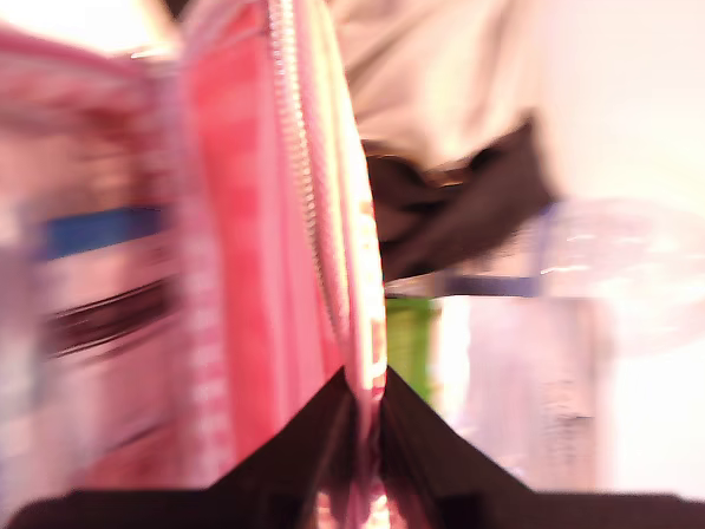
camera depth of point (327, 527): 92 mm
more distant of point (23, 361) / point (510, 273): point (510, 273)
point (258, 387) camera depth: 206 mm
point (25, 367) camera range: 190 mm
point (25, 367) to point (11, 384) straight line: 7 mm
point (259, 162) range from camera: 183 mm
